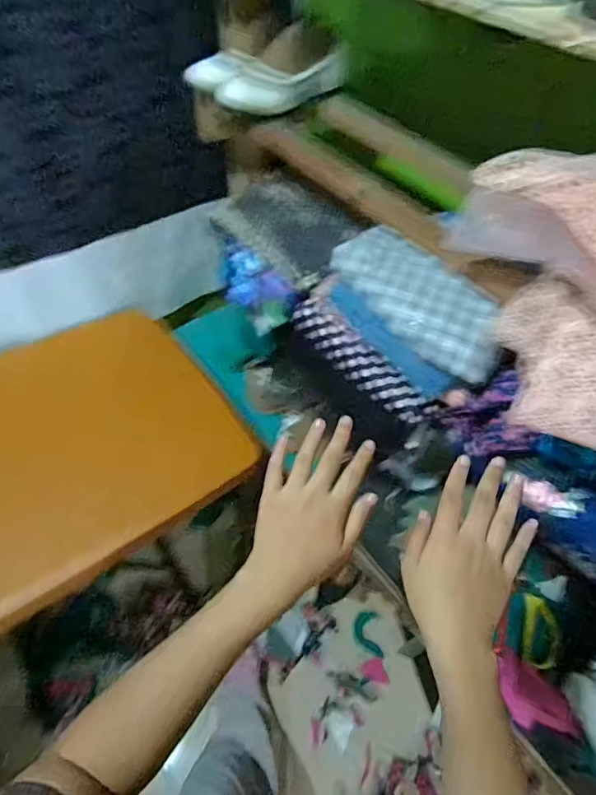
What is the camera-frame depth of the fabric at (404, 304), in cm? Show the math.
Edges: (343, 243), (496, 364)
True span across the line of sight ≈ 23.4 cm
Span in pixels = sqrt((496 - 343)^2 + (364 - 243)^2) = 195 px
Focal length ≈ 470 px
Depth = focal length * true span / span in pixels = 470 * 23.4 / 195 = 56.4 cm
